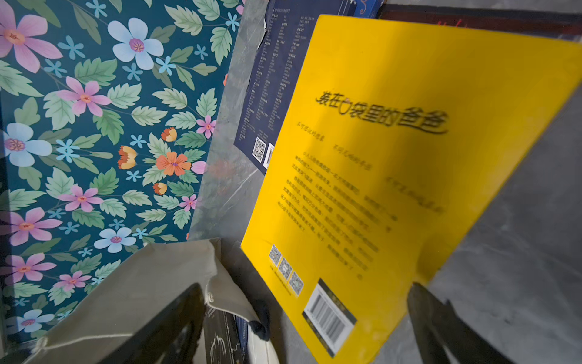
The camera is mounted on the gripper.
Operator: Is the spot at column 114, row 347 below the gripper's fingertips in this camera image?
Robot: yes
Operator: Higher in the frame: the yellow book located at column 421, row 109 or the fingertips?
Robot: the yellow book located at column 421, row 109
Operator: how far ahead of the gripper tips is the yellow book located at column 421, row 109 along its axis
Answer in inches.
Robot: 1.8 in
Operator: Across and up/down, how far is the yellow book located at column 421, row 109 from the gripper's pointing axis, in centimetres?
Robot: right 6.1 cm; up 7.0 cm
